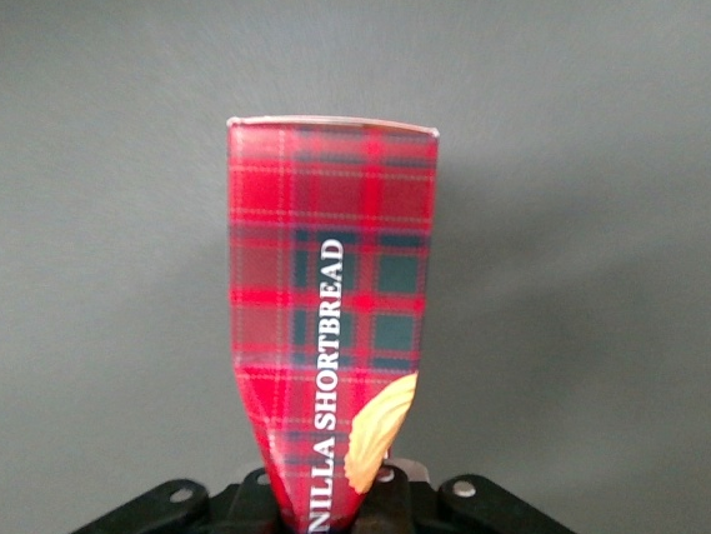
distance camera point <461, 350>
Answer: 28.3 cm
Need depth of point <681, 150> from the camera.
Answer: 25.3 cm
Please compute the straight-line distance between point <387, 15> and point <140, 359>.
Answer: 24.3 cm
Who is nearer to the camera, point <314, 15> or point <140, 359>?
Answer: Point <314, 15>
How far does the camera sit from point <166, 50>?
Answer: 26.4 cm
